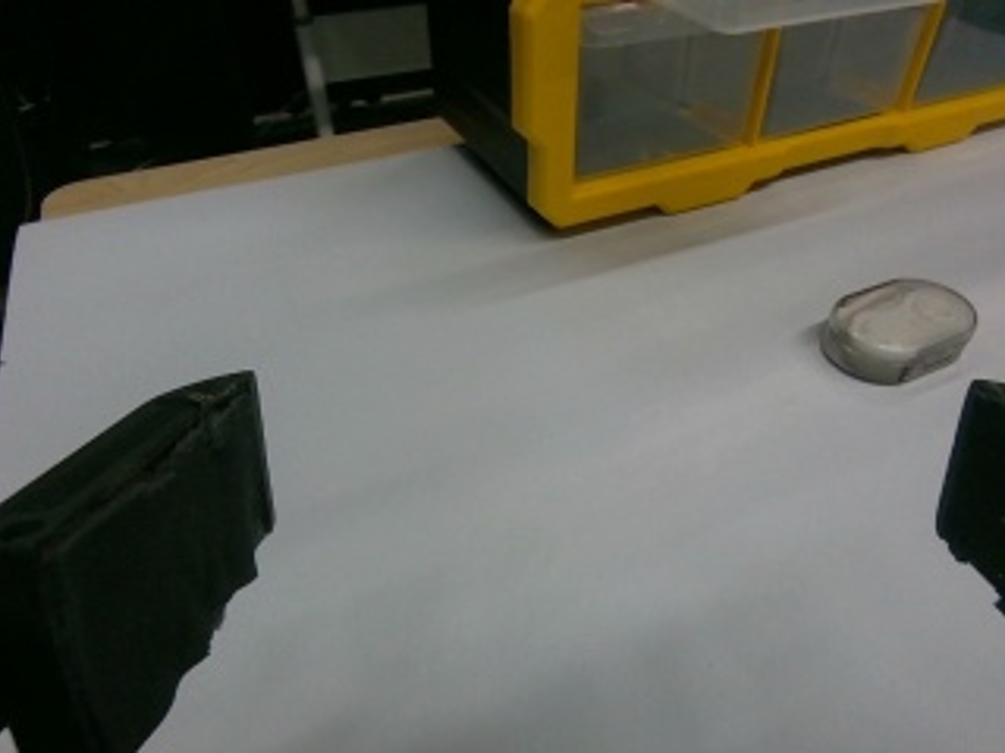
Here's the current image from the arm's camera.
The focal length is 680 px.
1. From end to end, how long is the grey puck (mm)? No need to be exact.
66 millimetres
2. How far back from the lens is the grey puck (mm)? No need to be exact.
270 millimetres
